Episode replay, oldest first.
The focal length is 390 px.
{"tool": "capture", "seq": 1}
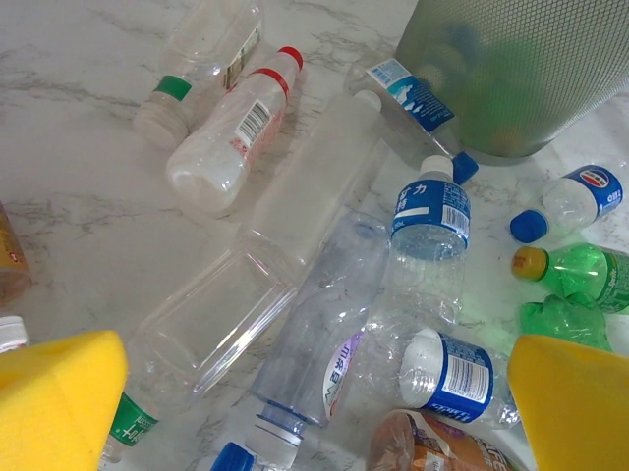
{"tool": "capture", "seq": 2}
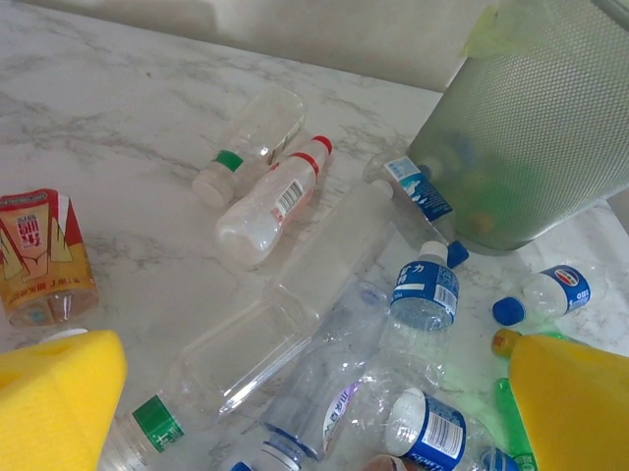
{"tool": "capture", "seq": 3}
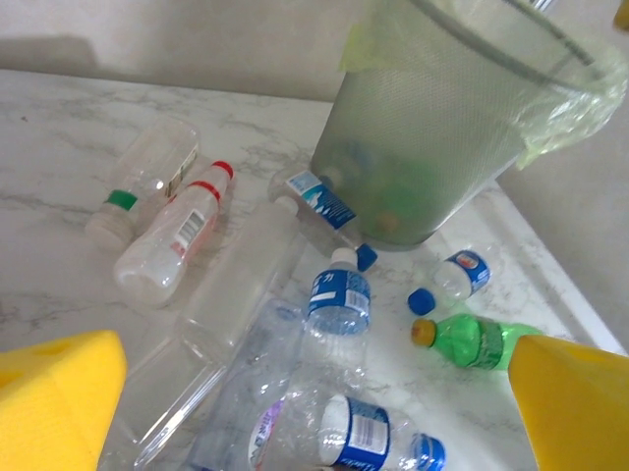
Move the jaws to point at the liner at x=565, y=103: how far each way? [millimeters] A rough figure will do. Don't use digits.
Right two hundred twelve millimetres, then up nine millimetres
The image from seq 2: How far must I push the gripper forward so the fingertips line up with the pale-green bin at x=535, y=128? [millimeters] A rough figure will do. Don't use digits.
Two hundred ninety-three millimetres
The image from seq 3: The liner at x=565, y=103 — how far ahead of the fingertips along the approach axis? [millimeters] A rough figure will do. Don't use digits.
Two hundred seventy-eight millimetres
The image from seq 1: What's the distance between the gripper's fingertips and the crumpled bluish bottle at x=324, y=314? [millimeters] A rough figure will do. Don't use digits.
One hundred seventy-three millimetres
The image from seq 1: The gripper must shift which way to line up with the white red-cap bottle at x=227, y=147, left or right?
Left
